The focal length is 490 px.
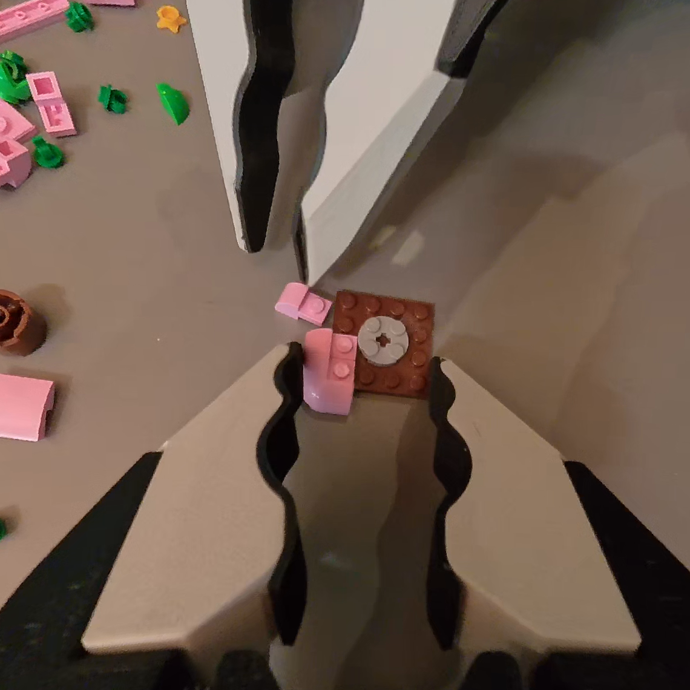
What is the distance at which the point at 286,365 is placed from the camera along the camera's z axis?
125 mm

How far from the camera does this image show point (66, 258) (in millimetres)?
159

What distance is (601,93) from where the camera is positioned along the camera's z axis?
211 millimetres

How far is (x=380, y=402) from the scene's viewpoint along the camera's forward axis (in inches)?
6.03

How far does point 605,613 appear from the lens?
0.196ft

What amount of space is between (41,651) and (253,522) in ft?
0.10

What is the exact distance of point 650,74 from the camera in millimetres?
218

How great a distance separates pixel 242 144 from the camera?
13.0 cm

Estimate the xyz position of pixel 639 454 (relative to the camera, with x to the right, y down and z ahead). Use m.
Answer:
(0.100, 0.038, 0.156)

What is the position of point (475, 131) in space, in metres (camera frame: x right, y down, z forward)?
(0.051, -0.079, 0.196)

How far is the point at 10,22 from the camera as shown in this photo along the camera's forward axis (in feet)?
0.60

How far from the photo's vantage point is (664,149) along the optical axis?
20.4cm

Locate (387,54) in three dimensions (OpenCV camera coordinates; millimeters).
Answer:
(9, -56, 105)

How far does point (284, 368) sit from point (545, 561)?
76 millimetres
